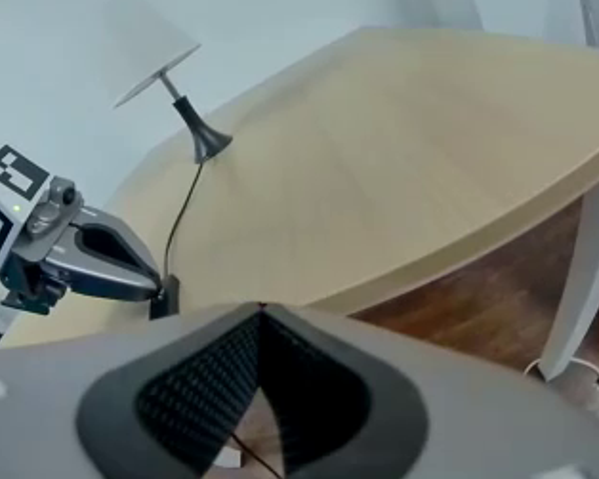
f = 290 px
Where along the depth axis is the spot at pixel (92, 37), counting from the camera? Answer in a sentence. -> The spot at pixel (92, 37) lies at roughly 63.6 centimetres from the camera.
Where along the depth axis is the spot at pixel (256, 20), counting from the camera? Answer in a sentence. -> The spot at pixel (256, 20) lies at roughly 70.3 centimetres from the camera.
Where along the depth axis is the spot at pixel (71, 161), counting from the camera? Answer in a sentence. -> The spot at pixel (71, 161) lies at roughly 85.1 centimetres from the camera.
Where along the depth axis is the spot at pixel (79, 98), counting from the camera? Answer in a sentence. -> The spot at pixel (79, 98) lies at roughly 73.6 centimetres from the camera.
